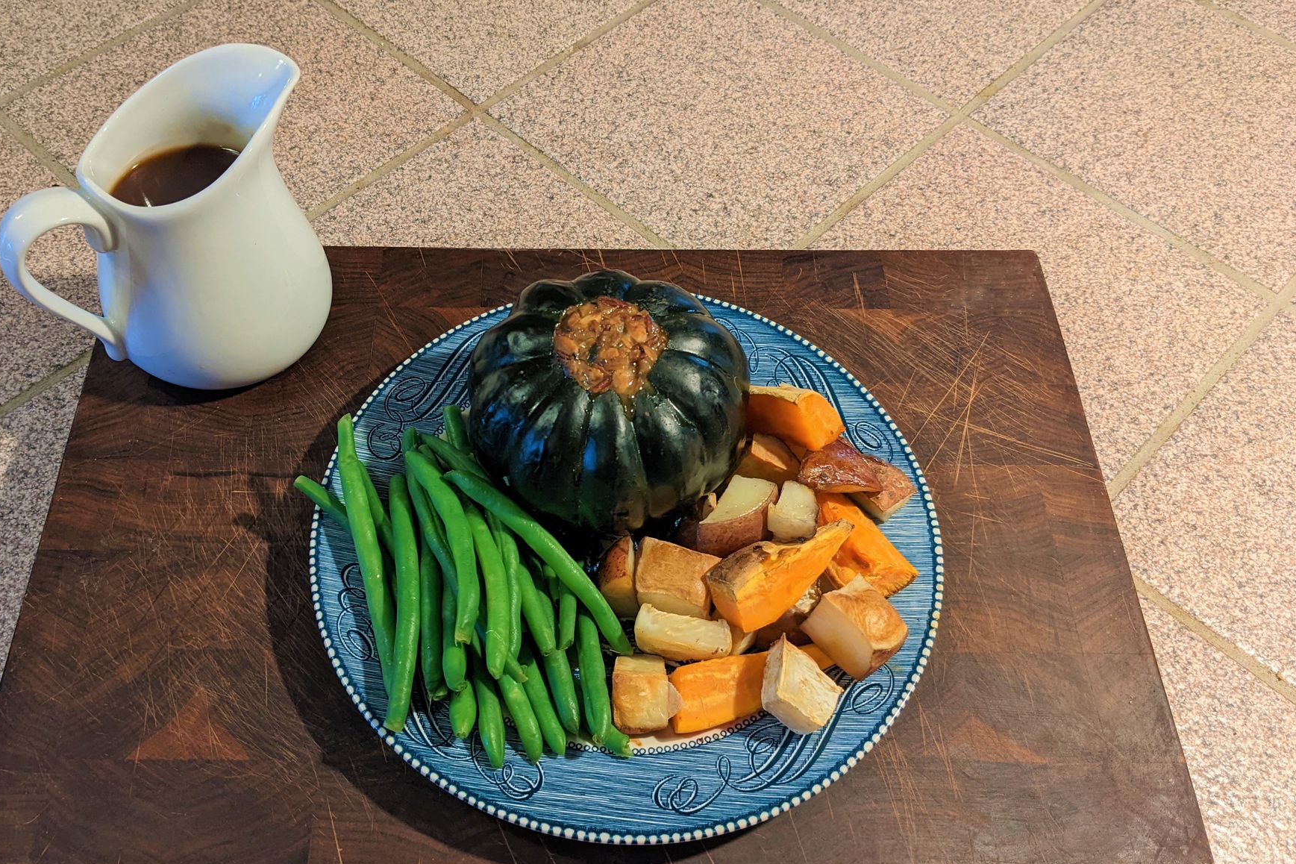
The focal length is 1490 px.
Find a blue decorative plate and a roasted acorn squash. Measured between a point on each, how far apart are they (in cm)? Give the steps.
Blue decorative plate: pixel (659, 766), depth ≈ 59.9 cm
Roasted acorn squash: pixel (609, 399), depth ≈ 61.2 cm
Gap in the image plane ≈ 15.0 cm
Depth gap = 61.2 − 59.9 = 1.3 cm
Straight-line distance = √(gap in the image plane² + depth gap²) = √(15.0² + 1.3²) = 15.1 cm
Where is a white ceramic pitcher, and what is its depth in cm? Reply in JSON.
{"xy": [192, 247], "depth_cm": 65.9}
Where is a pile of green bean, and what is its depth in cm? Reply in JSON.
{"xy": [474, 600], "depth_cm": 61.1}
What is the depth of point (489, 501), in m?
0.642
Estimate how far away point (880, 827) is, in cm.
61.5
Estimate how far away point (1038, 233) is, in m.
0.932
